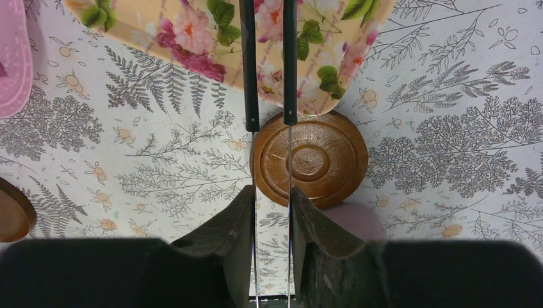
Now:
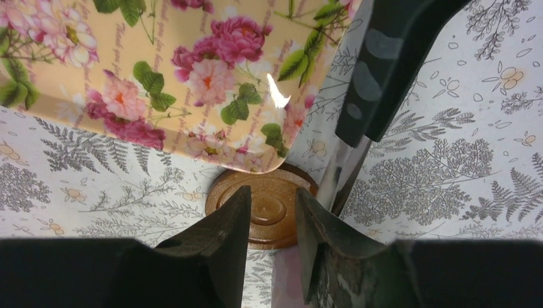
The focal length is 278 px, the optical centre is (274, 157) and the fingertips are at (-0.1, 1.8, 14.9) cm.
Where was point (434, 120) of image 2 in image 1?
[488, 74]
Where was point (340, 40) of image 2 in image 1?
out of view
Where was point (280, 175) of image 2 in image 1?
[330, 122]
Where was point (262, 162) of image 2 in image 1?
[315, 105]
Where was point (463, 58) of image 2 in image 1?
[524, 6]
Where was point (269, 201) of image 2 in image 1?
[315, 152]
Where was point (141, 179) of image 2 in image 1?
[191, 122]
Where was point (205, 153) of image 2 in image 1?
[262, 91]
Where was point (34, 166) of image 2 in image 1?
[94, 101]
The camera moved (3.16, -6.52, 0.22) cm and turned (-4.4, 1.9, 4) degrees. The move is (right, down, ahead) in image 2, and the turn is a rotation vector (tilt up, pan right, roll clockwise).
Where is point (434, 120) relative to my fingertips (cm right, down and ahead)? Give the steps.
Same point in image 1: (488, 74)
Lens distortion: small
Without the rotation = (488, 74) rotated by (4.4, -1.9, -4) degrees = (472, 38)
Parallax in y = 38 − 120 = -82 px
Pixels from centre = 38 − 157 = -119 px
Depth = (focal length × move down − pixels from centre × move ahead) ÷ parallax = (278 × (-6.52) − (-119) × 0.22) ÷ (-82) = (-1812.56 − (-26.18)) ÷ (-82) = -1786.38 ÷ (-82) = 21.8 cm
Right of the camera ≈ 12.8 cm
Down from the camera ≈ -2.9 cm
From the fingertips = (right, down, depth) − fingertips = (12.8, -2.9, 21.8) − (-0.1, 1.8, 14.9) = (12.9, -4.7, 6.9) cm
Between the fingers? no
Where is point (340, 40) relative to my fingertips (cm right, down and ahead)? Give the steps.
Same point in image 1: out of view, so can't triangulate
Estimated depth ≈ 16.1 cm
Right of the camera = (x − centre x) × depth ÷ focal length = (340 − 274) × 16.1 ÷ 278 = 3.8 cm
Down from the camera = (y − centre y) × depth ÷ focal length = (40 − 157) × 16.1 ÷ 278 = -6.8 cm
From the fingertips = (right, down, depth) − fingertips = (3.8, -6.8, 16.1) − (-0.1, 1.8, 14.9) = (3.9, -8.6, 1.2) cm
Between the fingers? no
